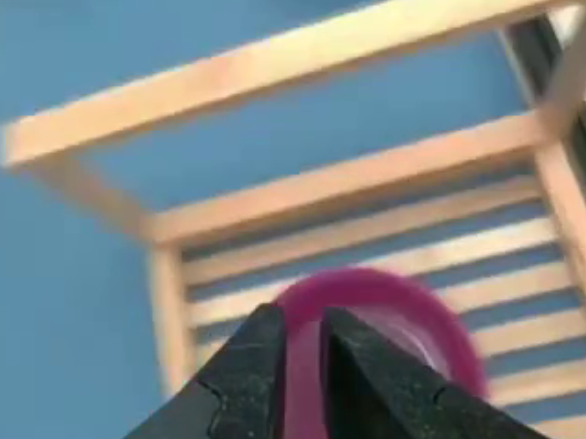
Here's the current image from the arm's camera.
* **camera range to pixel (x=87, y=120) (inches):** 8
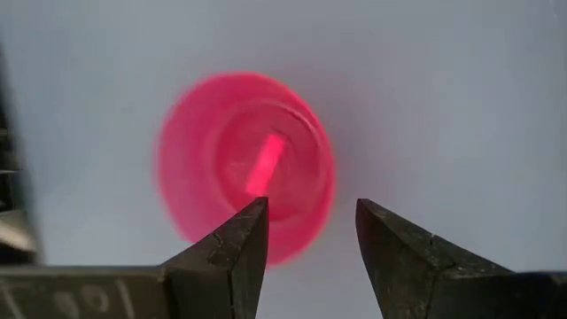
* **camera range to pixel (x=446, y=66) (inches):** 6
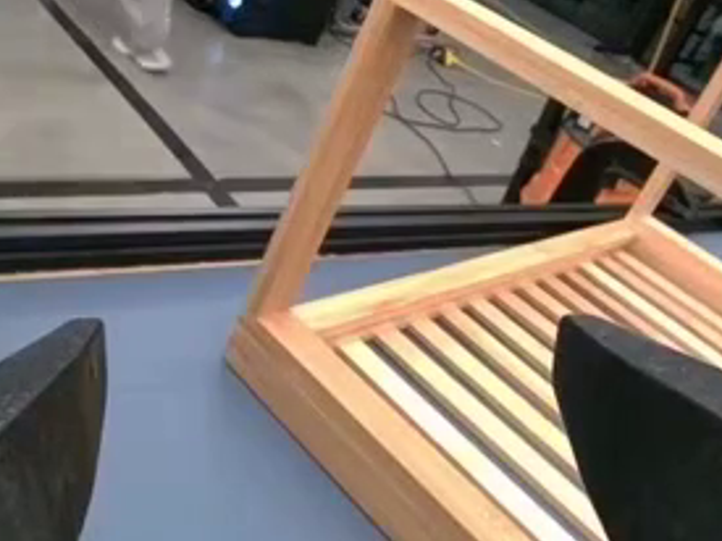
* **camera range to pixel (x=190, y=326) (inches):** 14
